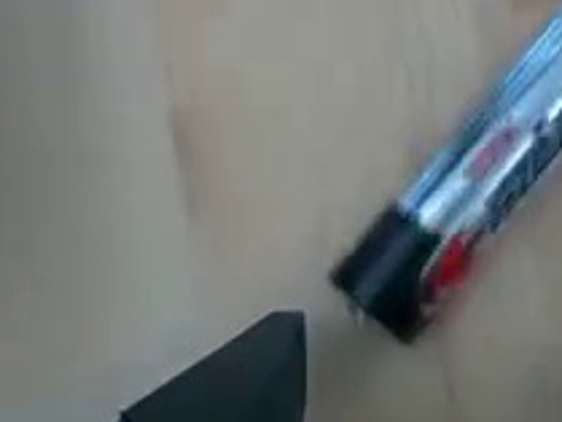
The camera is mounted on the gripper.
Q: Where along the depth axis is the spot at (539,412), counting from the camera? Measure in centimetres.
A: 11.1 centimetres
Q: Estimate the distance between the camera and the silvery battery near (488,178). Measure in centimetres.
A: 11.2 centimetres
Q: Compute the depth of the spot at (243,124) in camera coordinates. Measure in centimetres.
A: 12.8 centimetres
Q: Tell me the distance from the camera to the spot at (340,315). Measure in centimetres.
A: 11.9 centimetres
